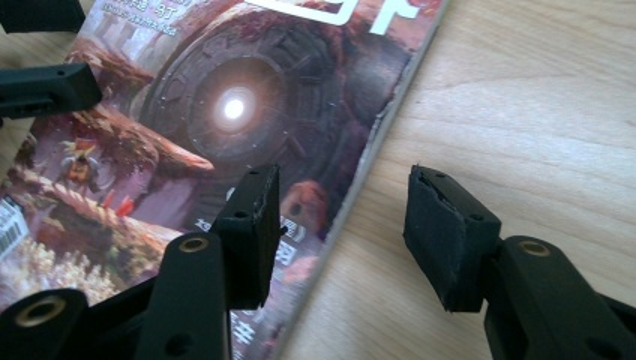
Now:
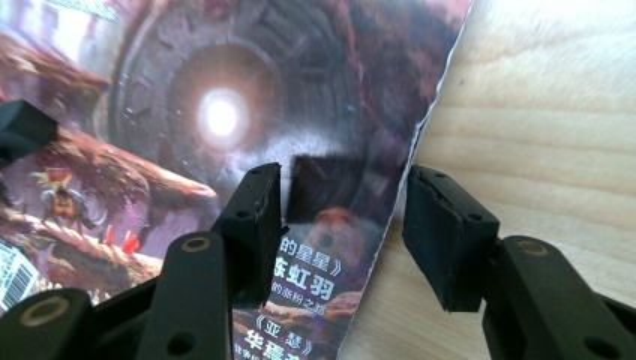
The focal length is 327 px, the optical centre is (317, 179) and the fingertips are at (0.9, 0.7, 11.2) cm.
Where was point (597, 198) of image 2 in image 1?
[518, 197]
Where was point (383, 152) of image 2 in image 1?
[351, 136]
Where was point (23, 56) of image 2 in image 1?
[96, 54]
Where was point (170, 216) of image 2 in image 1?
[168, 184]
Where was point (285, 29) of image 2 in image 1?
[295, 50]
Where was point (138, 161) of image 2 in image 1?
[157, 137]
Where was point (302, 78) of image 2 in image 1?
[300, 82]
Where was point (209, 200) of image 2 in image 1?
[206, 172]
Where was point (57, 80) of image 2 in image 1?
[115, 73]
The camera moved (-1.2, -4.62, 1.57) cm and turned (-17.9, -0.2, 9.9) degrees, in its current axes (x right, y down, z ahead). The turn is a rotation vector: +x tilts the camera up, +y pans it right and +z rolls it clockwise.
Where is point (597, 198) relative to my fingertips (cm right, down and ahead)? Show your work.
Same point in image 1: (518, 197)
Lens distortion: small
With the camera's turn undone = (518, 197) rotated by (17.9, 0.2, -9.9) degrees = (521, 56)
Shift in y = 56 − 198 = -142 px
Pixels from centre = 56 − 179 = -123 px
Depth = (focal length × move down − pixels from centre × move ahead) ÷ shift = (327 × (-4.62) − (-123) × 1.57) ÷ (-142) = (-1510.74 − (-193.11)) ÷ (-142) = -1317.63 ÷ (-142) = 9.3 cm
Right of the camera = (x − centre x) × depth ÷ focal length = (597 − 317) × 9.3 ÷ 327 = 8.0 cm
Down from the camera = (y − centre y) × depth ÷ focal length = (198 − 179) × 9.3 ÷ 327 = 0.5 cm
From the fingertips = (right, down, depth) − fingertips = (8.0, 0.5, 9.3) − (0.9, 0.7, 11.2) = (7.1, -0.2, -1.9) cm
Between the fingers? no
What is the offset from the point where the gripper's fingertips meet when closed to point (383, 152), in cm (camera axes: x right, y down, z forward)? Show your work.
Same point in image 1: (351, 136)
Lens distortion: small
With the camera's turn undone = (351, 136) rotated by (17.9, 0.2, -9.9) degrees = (337, 18)
Shift in y = 18 − 152 = -134 px
Pixels from centre = 18 − 179 = -161 px
Depth = (focal length × move down − pixels from centre × move ahead) ÷ shift = (327 × (-4.62) − (-161) × 1.57) ÷ (-134) = (-1510.74 − (-252.77)) ÷ (-134) = -1257.97 ÷ (-134) = 9.4 cm
Right of the camera = (x − centre x) × depth ÷ focal length = (383 − 317) × 9.4 ÷ 327 = 1.9 cm
Down from the camera = (y − centre y) × depth ÷ focal length = (152 − 179) × 9.4 ÷ 327 = -0.8 cm
From the fingertips = (right, down, depth) − fingertips = (1.9, -0.8, 9.4) − (0.9, 0.7, 11.2) = (1.0, -1.5, -1.8) cm
Between the fingers? no
